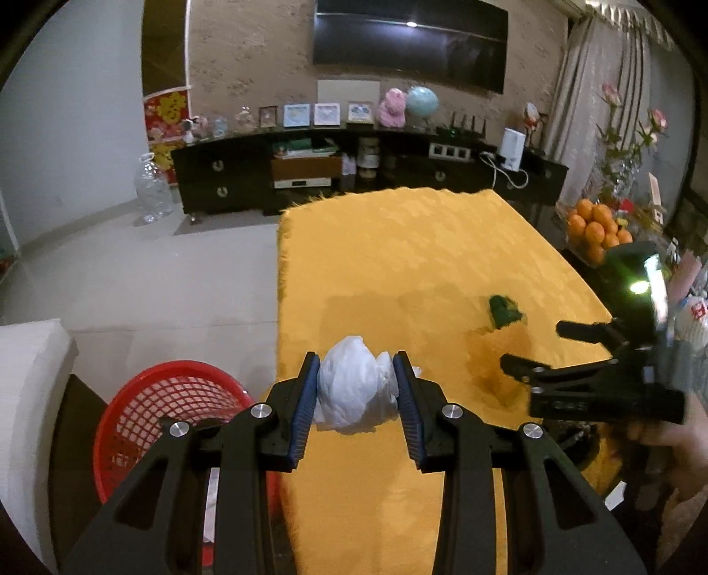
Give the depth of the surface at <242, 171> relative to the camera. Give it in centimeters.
115.1 centimeters
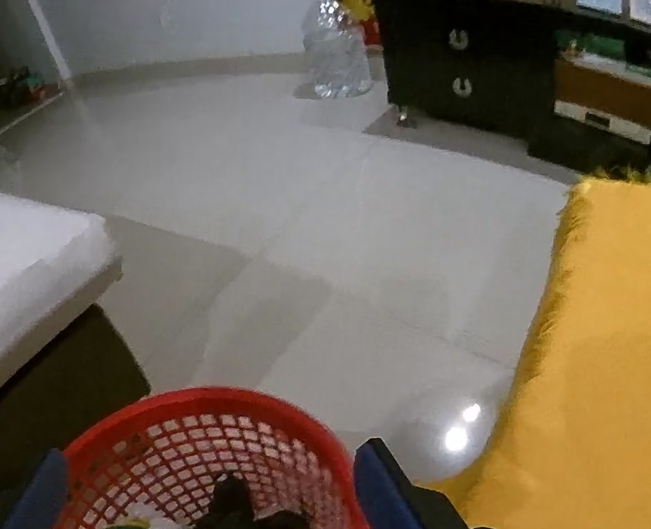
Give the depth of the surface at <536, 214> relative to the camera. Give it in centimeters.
102.5 centimeters
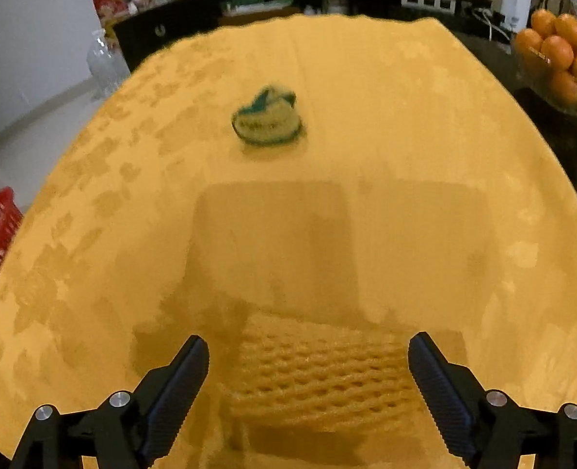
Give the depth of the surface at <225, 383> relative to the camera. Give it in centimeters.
12.1 centimeters
